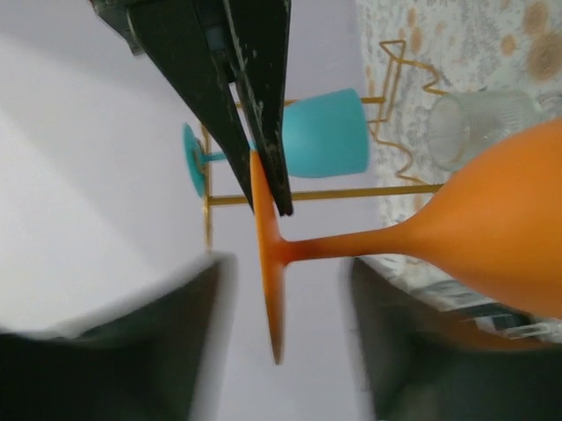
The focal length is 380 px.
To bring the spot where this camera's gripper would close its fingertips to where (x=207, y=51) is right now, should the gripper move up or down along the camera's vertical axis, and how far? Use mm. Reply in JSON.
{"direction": "up", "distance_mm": 72}

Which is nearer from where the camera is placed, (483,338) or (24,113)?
(483,338)

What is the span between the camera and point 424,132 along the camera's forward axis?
589mm

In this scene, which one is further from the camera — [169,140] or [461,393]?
[169,140]

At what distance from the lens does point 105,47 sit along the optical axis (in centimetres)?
78.1

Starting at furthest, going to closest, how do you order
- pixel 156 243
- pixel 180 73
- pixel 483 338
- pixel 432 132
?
pixel 156 243 > pixel 432 132 > pixel 180 73 > pixel 483 338

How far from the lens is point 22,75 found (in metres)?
0.767

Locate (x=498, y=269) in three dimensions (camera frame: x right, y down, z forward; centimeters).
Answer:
(7.1, 1.9, 12.1)

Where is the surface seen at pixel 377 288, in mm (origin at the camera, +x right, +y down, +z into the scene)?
(31, 26, 123)

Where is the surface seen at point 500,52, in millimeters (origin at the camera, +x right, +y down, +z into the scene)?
(241, -174, 406)

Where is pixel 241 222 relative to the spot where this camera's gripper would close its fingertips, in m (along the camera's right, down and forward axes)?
(-0.085, 0.005, 0.646)

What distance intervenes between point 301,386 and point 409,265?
1.180ft

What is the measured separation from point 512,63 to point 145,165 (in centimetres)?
66.2

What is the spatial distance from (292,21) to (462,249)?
82.0 centimetres

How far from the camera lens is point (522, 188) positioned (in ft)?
0.380

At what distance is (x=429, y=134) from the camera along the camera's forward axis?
35.8 centimetres

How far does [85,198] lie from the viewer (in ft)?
2.553

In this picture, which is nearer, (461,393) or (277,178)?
(461,393)

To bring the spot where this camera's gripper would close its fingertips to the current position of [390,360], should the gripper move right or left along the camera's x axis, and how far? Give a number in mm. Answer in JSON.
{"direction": "right", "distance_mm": 30}

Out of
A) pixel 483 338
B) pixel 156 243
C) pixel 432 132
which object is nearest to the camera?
pixel 483 338

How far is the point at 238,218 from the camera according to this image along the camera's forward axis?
79.4 cm

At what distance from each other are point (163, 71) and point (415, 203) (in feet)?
1.913

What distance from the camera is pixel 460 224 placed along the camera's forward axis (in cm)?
12.4

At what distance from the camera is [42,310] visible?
77.2 cm

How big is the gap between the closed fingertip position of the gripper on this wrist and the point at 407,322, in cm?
6.0

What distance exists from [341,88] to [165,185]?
0.433 meters

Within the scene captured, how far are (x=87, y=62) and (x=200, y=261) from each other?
1.537ft
